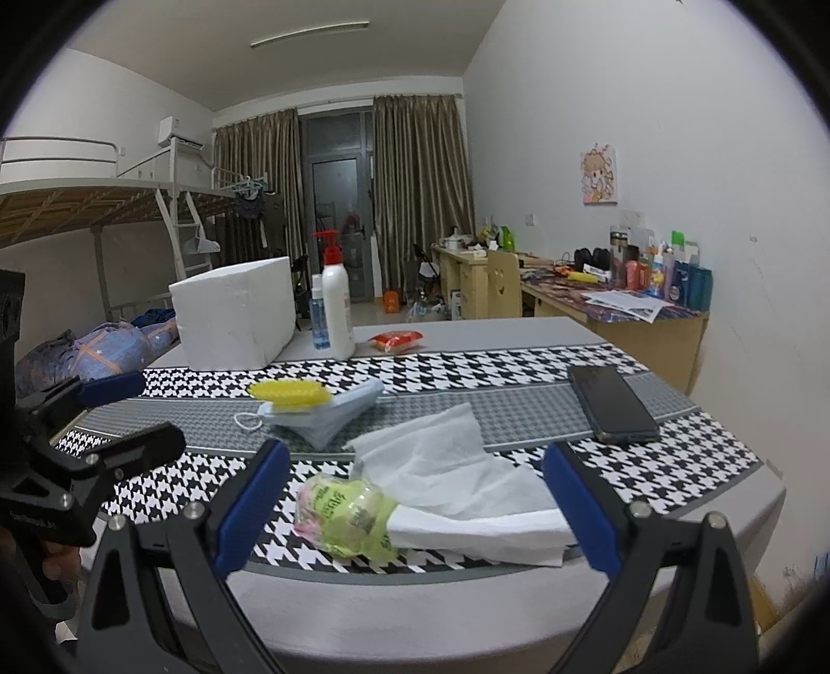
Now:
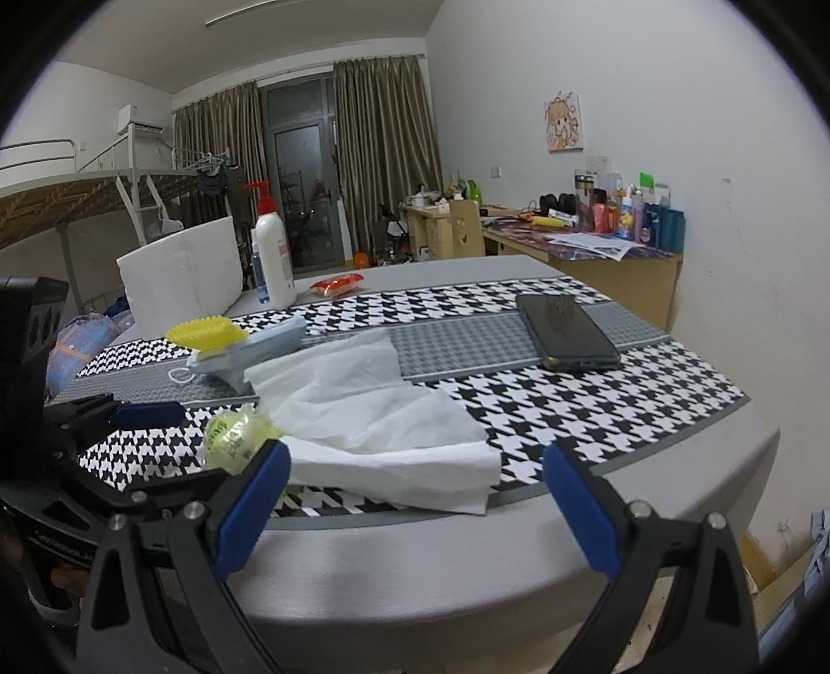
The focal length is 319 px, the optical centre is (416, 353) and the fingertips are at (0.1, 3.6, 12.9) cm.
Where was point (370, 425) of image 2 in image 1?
[471, 496]
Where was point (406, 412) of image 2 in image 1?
[500, 485]
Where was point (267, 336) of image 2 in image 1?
[350, 398]
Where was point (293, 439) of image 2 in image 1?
[401, 507]
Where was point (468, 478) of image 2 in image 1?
[553, 540]
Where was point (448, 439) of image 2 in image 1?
[531, 507]
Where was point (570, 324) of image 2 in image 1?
[616, 397]
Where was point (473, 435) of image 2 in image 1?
[549, 503]
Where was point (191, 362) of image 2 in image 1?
[264, 412]
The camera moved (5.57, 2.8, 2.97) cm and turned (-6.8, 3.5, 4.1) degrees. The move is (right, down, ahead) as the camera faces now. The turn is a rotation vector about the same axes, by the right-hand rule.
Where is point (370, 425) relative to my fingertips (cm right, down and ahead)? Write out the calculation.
In image 1: (471, 496)
Lens distortion: too large to triangulate
Depth ~ 17.7 cm
Right of the camera = (x - centre x) * depth / focal length = (370 - 416) * 17.7 / 319 = -2.6 cm
Down from the camera = (y - centre y) * depth / focal length = (425 - 353) * 17.7 / 319 = 4.0 cm
Offset = (right, down, depth) - fingertips = (-2.6, 4.0, 17.7) - (0.1, 3.6, 12.9) = (-2.7, 0.4, 4.8) cm
Would closing now pinch that exact spot? no
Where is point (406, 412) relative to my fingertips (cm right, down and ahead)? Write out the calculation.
In image 1: (500, 485)
Lens distortion: too large to triangulate
Depth ~ 18.4 cm
Right of the camera = (x - centre x) * depth / focal length = (406 - 416) * 18.4 / 319 = -0.6 cm
Down from the camera = (y - centre y) * depth / focal length = (412 - 353) * 18.4 / 319 = 3.4 cm
Offset = (right, down, depth) - fingertips = (-0.6, 3.4, 18.4) - (0.1, 3.6, 12.9) = (-0.7, -0.2, 5.5) cm
Would closing now pinch that exact spot? no
